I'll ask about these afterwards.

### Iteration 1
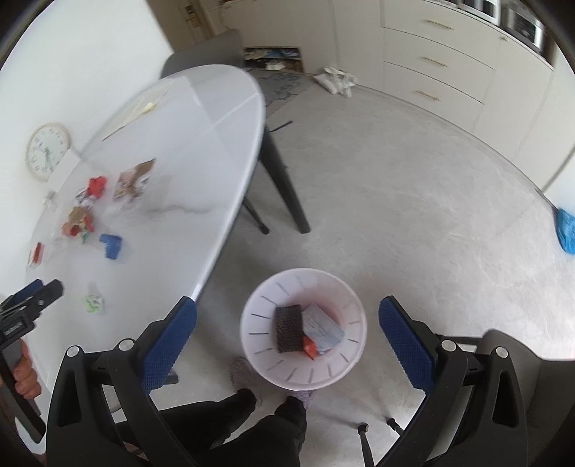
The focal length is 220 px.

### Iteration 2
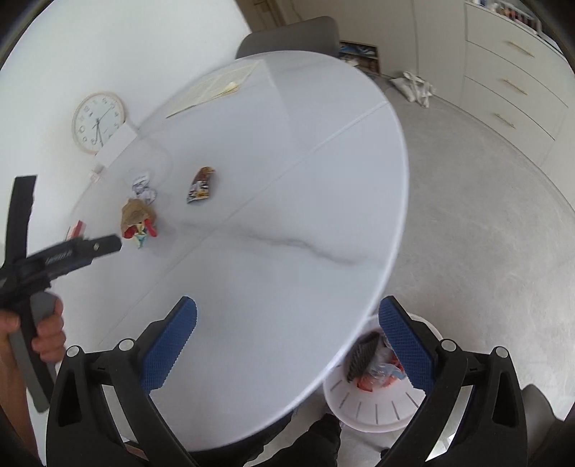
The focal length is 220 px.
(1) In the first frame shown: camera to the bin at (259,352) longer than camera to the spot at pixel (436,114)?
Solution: nope
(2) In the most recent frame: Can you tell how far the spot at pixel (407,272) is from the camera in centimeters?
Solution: It's about 86.9 centimeters away.
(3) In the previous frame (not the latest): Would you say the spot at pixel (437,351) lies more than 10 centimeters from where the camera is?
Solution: nope
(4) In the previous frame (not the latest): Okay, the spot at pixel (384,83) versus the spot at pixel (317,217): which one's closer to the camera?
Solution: It's the spot at pixel (317,217).
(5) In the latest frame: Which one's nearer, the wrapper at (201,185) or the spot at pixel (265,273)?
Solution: It looks like the spot at pixel (265,273) is nearer.
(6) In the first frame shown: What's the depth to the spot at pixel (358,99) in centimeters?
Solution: It's roughly 145.5 centimeters from the lens.
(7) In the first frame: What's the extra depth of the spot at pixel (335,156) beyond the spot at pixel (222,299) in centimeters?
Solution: Around 23.4 centimeters, I think.
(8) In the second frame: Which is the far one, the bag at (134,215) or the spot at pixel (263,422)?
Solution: The bag at (134,215) is farther.
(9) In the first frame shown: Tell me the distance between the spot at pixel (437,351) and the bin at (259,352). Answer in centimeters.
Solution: It comes to 45.4 centimeters.
